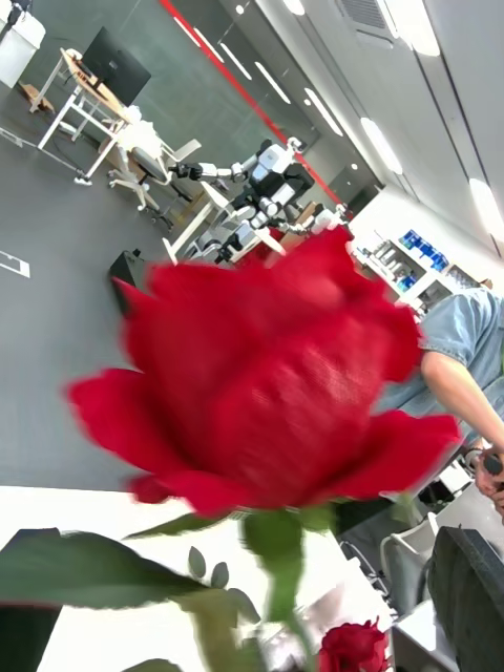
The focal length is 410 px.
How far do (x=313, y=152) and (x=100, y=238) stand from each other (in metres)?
3.588

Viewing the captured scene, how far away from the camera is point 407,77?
3.777m

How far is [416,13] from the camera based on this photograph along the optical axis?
9.585 feet

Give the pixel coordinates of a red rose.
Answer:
(264,395)

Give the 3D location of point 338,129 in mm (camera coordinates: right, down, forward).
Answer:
(1210, -2820, 5575)

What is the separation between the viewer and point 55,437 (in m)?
1.604

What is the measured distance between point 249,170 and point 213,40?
10.369ft

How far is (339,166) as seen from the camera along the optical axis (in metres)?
5.737

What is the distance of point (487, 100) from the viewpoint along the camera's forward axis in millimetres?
3135

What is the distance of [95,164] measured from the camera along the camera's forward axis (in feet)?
14.020

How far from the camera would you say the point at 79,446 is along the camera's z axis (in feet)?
5.438

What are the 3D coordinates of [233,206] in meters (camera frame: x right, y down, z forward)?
(-0.106, -0.857, 2.711)

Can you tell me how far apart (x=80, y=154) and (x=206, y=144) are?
5.256 ft

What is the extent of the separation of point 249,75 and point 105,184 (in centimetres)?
225.2

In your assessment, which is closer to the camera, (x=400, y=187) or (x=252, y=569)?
(x=252, y=569)

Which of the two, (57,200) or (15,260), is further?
(57,200)

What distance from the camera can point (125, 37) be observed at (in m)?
4.430

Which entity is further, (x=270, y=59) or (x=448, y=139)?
(x=270, y=59)
